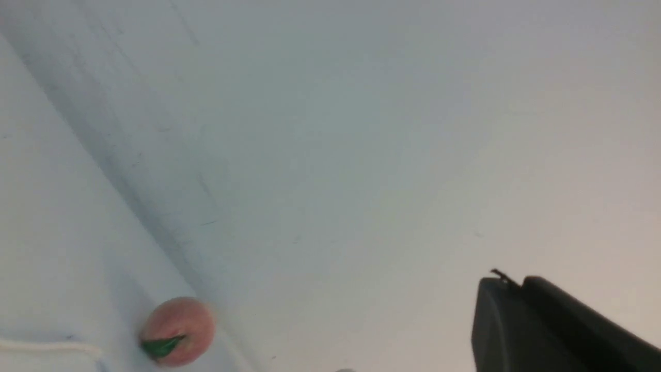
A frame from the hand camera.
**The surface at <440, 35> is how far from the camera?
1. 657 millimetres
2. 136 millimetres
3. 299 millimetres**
1

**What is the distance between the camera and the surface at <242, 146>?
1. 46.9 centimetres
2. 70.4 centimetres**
2

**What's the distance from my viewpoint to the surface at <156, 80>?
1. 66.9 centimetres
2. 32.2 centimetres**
1

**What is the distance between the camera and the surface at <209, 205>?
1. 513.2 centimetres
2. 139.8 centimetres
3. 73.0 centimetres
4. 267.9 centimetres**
3

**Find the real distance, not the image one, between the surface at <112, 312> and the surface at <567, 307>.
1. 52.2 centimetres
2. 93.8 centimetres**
1

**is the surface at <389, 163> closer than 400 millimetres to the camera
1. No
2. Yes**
1

